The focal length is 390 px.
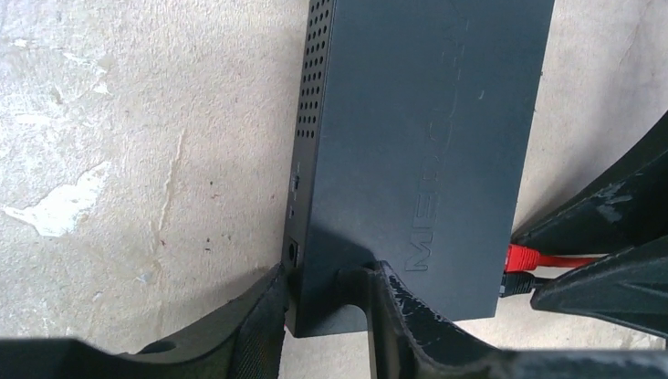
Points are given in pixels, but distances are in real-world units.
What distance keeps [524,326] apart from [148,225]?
213 mm

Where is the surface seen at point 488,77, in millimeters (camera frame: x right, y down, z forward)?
(62, -45, 156)

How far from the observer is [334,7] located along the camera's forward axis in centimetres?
12.9

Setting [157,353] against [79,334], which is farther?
[79,334]

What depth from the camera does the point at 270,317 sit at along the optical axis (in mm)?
108

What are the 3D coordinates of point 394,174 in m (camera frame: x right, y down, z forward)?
(0.023, -0.005, 0.146)

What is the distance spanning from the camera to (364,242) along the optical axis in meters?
0.145

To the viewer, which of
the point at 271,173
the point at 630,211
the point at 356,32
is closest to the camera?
the point at 356,32

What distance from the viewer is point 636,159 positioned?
179 mm

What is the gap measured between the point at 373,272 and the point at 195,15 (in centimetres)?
10.5

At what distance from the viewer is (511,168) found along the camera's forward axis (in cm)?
16.8

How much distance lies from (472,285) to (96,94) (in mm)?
160

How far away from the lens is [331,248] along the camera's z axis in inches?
5.52

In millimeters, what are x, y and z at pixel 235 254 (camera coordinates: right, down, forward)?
(-38, 25, 152)

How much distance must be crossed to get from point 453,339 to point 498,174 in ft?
0.351

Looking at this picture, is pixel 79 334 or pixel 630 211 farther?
pixel 630 211

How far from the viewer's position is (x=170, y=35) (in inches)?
5.22

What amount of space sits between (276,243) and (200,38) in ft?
0.258

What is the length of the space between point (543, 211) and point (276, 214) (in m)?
0.156

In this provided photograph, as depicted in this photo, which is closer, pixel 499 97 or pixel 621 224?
pixel 499 97

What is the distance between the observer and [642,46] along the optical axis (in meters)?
0.231

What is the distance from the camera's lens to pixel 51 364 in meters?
0.033

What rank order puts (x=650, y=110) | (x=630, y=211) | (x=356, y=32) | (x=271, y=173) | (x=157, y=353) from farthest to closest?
(x=650, y=110) → (x=630, y=211) → (x=271, y=173) → (x=356, y=32) → (x=157, y=353)
